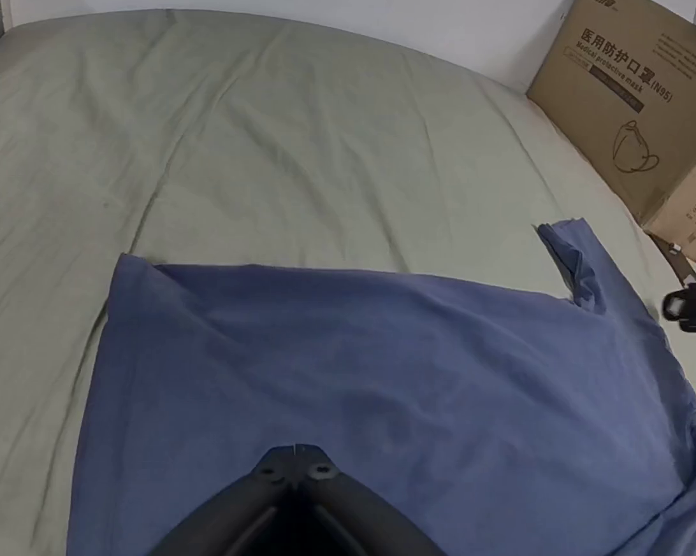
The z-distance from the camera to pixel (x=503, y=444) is 22 cm.
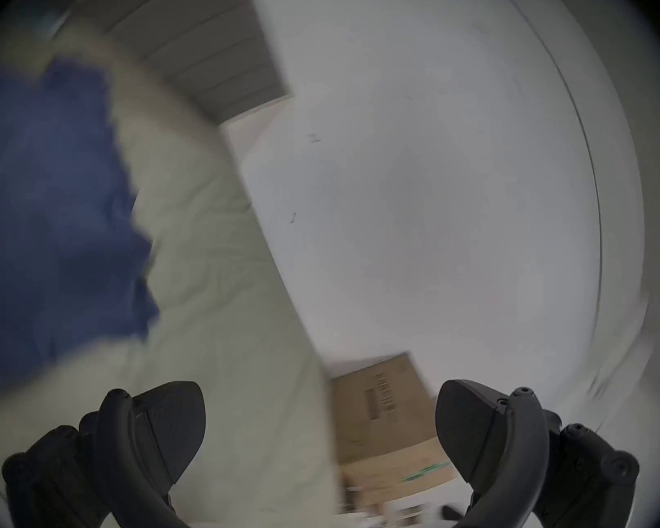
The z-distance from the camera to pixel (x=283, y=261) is 113 cm.
